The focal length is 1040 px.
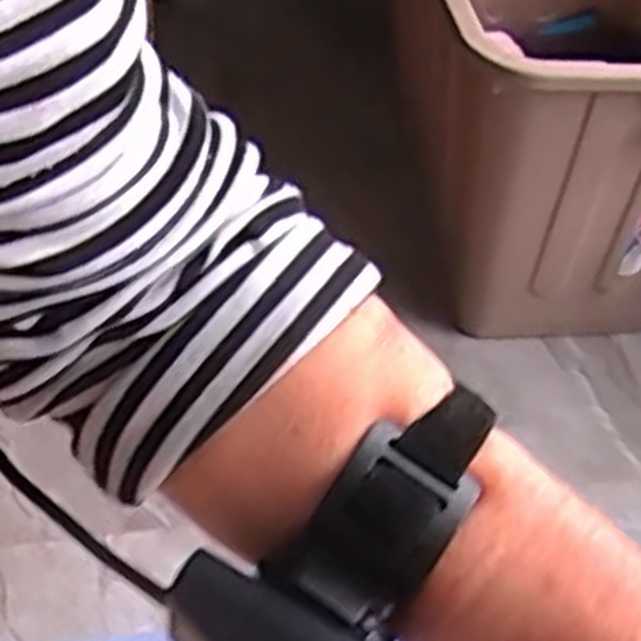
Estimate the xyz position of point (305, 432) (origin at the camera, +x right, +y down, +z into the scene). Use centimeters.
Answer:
(-0.4, 3.1, 28.9)

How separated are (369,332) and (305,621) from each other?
82mm

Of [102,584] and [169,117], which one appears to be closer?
[169,117]

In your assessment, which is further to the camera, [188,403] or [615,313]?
[615,313]

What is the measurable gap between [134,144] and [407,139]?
4.662 feet

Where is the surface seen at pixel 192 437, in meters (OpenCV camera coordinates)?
(-0.036, 0.033, 0.297)

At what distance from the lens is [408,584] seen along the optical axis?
0.285m

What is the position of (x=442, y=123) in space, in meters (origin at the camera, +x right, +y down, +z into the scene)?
(0.157, -0.252, 1.309)

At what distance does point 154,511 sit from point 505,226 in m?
0.523

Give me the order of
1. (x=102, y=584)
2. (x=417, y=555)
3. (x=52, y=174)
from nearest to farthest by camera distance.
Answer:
1. (x=52, y=174)
2. (x=417, y=555)
3. (x=102, y=584)

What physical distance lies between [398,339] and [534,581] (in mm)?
81

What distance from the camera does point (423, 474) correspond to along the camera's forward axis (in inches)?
11.20

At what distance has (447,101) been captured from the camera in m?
1.282

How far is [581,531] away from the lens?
283mm

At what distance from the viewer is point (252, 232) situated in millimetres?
300

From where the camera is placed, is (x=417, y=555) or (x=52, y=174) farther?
(x=417, y=555)

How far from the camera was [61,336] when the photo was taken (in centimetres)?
28.9

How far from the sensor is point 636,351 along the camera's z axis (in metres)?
1.301

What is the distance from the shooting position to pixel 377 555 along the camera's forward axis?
28.5cm

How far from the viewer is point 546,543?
0.277 metres

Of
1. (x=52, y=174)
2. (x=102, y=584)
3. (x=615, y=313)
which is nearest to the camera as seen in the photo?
(x=52, y=174)

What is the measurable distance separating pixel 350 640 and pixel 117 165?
140 millimetres

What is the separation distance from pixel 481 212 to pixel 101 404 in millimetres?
1036
